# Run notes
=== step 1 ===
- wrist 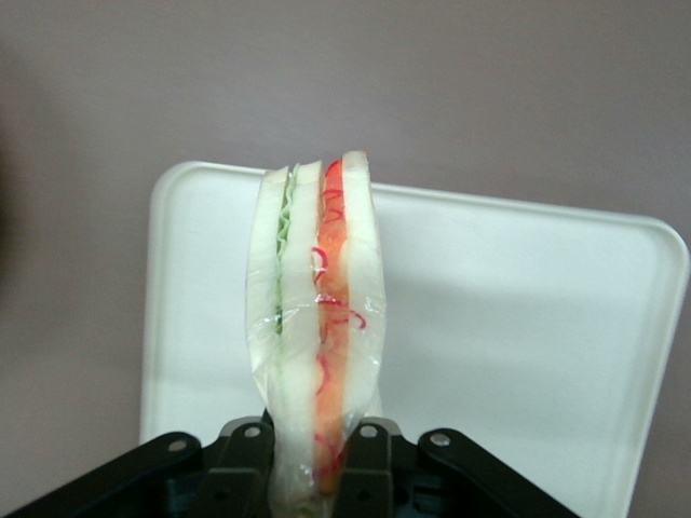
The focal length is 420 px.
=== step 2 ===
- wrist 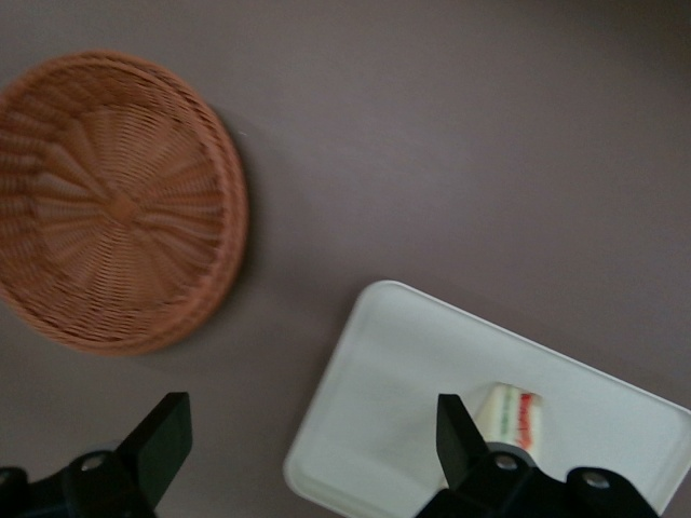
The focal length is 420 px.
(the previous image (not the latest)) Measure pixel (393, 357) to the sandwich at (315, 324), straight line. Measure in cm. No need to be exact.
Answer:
20 cm.
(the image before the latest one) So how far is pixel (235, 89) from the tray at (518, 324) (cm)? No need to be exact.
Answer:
27 cm.
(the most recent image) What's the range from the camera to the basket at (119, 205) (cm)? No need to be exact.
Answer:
45 cm.
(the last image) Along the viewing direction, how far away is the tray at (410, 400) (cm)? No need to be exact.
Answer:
45 cm.
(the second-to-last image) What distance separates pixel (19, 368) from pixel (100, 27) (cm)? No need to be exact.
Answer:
27 cm.
